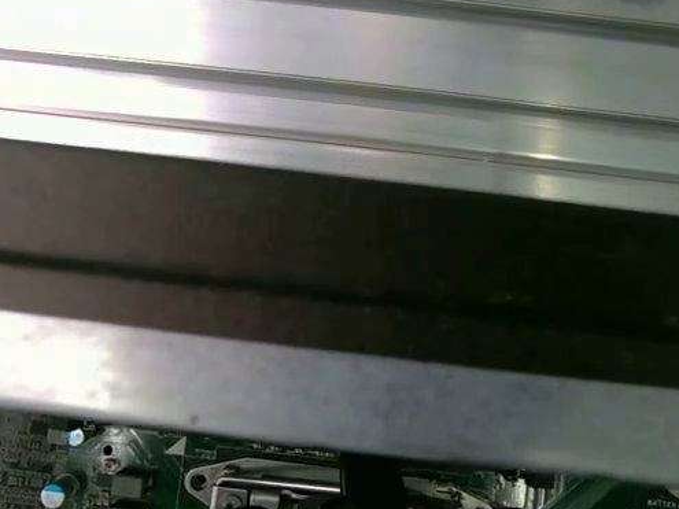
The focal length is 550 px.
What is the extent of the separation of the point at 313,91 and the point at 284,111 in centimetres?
1.4

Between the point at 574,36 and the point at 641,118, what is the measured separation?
43mm

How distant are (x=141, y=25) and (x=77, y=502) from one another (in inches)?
7.07

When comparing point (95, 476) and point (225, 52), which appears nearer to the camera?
point (95, 476)

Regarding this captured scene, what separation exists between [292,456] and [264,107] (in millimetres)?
131

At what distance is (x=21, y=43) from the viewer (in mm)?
217

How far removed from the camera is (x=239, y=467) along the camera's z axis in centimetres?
17.9

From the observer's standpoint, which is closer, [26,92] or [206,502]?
[206,502]

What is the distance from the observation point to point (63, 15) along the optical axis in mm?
218

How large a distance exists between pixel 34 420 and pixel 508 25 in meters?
0.23

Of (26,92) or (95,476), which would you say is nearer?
(95,476)

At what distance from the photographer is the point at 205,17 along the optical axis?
8.61 inches

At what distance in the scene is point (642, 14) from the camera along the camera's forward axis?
22.0 cm

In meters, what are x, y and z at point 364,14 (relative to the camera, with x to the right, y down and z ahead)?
(0.010, -0.097, 0.219)

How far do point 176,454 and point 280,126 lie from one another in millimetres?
127

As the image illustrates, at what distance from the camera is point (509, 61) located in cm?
21.8

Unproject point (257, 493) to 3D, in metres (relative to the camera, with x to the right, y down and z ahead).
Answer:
(-0.027, 0.077, 0.175)

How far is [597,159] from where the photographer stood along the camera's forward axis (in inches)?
8.47

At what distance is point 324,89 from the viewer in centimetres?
21.7

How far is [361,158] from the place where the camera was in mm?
216

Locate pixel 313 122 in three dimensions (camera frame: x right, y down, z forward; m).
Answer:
(-0.010, -0.052, 0.217)
